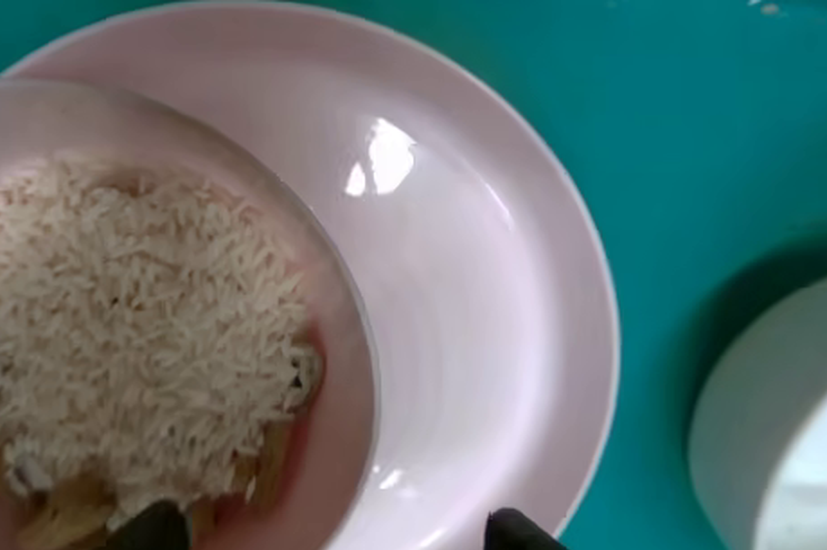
Query: To come in line with the gripper, should the bowl at x=770, y=428 be moved right or left in this photo?
Result: left
Query: Where the wider pale plate at x=430, y=180 is the reference, is the bowl at x=770, y=428 right or left of it in the photo?
Result: right
Query: Which vertical image direction gets the gripper out of the way of the wider pale plate at x=430, y=180?
Result: down
Query: For the wider pale plate at x=430, y=180 to reach the bowl at x=770, y=428, which vertical direction in the image does it need to move?
Result: down
Query: Would the fingertips go beyond being level with the wider pale plate at x=430, y=180 if the gripper moved 200 millimetres the way it points? Return a boolean.
Result: true
